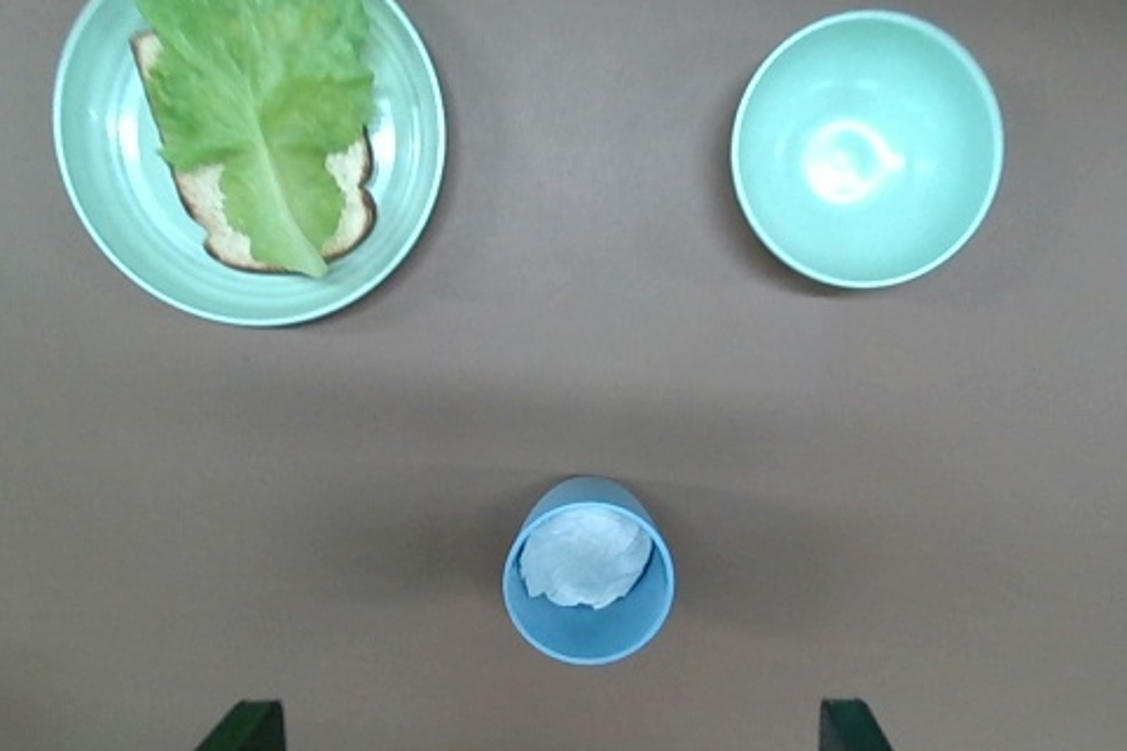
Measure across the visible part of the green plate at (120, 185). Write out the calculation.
Actual span ≈ 19.9 cm
Edges: (54, 127), (443, 127)
Apparent span = 443 - 54 = 389 px
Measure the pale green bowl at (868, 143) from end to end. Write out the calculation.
Actual span ≈ 13.5 cm
Edges: (867, 12), (867, 286)
Apparent span = 286 - 12 = 274 px
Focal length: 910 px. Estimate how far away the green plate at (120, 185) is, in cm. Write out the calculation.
Depth = focal length * actual span / apparent span = 910 * 19.9 / 389 = 46.6 cm
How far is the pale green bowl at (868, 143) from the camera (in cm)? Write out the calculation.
Depth = focal length * actual span / apparent span = 910 * 13.5 / 274 = 44.8 cm
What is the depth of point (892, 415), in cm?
52.0
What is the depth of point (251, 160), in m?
0.455
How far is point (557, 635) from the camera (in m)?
0.450
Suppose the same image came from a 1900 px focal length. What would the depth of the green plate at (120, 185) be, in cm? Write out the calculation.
Depth = focal length * actual span / apparent span = 1900 * 19.9 / 389 = 97.2 cm
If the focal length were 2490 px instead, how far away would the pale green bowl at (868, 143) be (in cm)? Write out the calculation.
Depth = focal length * actual span / apparent span = 2490 * 13.5 / 274 = 122.7 cm
